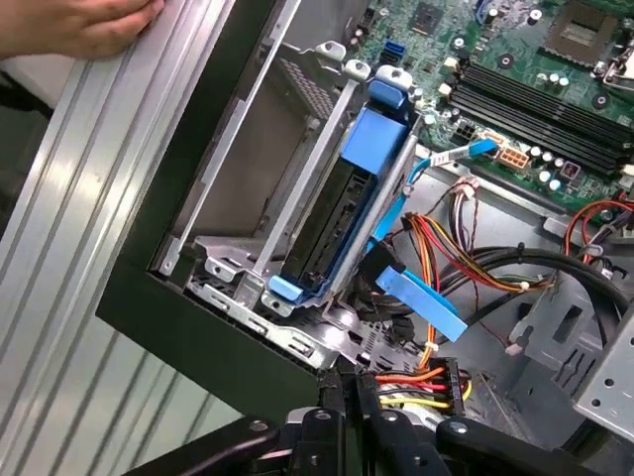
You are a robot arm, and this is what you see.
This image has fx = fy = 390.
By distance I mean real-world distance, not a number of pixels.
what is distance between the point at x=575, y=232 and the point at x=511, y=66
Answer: 5.4in
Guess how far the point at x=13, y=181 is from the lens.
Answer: 37.0in
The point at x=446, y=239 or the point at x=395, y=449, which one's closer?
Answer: The point at x=395, y=449
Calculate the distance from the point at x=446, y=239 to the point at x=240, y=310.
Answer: 5.9in
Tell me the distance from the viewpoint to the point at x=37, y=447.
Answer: 16.7in
